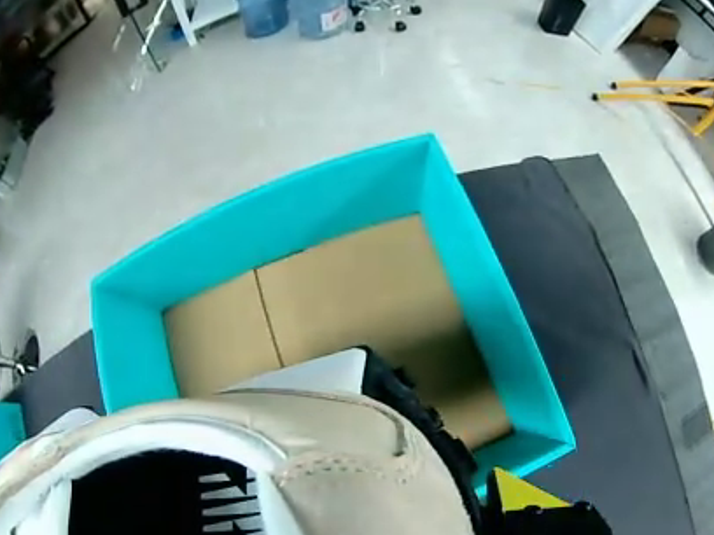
Of the spot at column 574, row 130 and the spot at column 681, row 436, the more remote from the camera is the spot at column 574, row 130.
Of the spot at column 531, row 203 and the spot at column 632, row 378, the more remote from the camera is the spot at column 531, row 203.
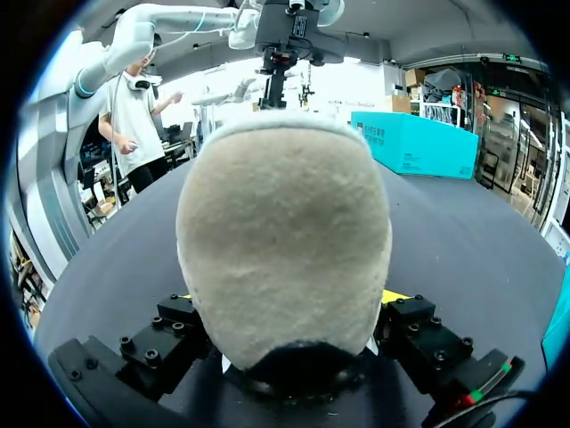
Of the spot at column 346, row 64 and the spot at column 207, row 349, the more remote from the camera is the spot at column 346, row 64.
Of the spot at column 199, row 102 and the spot at column 457, row 218, the more remote from the camera is the spot at column 199, row 102.
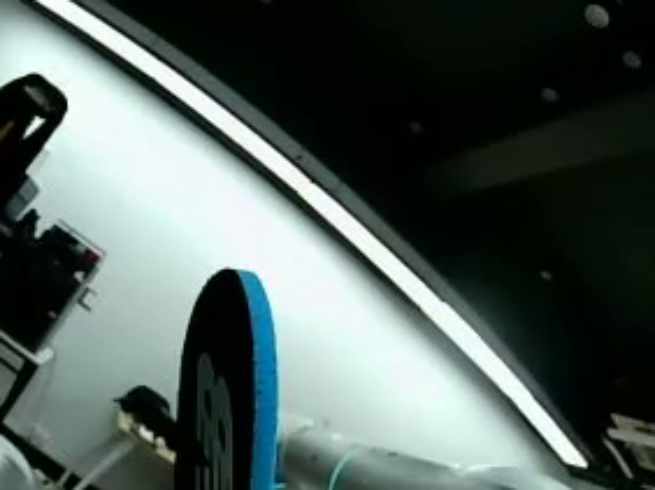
Of the spot at column 87, row 238 and the spot at column 45, row 128, the more remote from the camera is the spot at column 87, row 238.
Of the spot at column 235, row 191 and the spot at column 514, row 444, the more remote from the camera is the spot at column 514, row 444.
